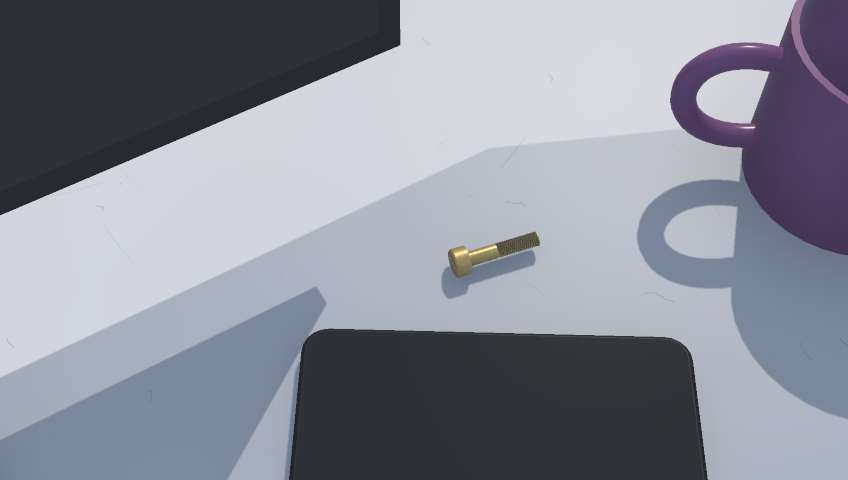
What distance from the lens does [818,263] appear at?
1.467 ft

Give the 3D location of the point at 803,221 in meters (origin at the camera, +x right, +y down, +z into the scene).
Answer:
(0.147, -0.007, 0.446)

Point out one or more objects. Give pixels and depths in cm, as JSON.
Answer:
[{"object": "bolt", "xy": [488, 253], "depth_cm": 43.9}]

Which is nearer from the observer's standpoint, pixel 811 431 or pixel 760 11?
pixel 811 431

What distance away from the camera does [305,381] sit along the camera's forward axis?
0.407 m

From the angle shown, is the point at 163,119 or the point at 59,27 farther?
the point at 163,119

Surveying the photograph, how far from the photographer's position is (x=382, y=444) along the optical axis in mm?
393

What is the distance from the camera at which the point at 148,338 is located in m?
0.425

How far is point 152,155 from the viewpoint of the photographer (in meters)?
0.475

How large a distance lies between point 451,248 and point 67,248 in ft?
0.490

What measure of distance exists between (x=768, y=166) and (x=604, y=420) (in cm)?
12.5

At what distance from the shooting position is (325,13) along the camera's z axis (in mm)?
379

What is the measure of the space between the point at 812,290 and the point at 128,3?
0.272 m

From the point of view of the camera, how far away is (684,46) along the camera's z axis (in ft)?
1.684

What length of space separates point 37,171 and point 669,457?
0.747ft

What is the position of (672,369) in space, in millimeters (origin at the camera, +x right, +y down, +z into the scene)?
(89, 46, 411)

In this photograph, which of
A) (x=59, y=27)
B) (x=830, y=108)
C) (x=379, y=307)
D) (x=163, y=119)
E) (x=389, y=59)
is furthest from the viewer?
(x=389, y=59)

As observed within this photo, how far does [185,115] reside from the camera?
379 millimetres
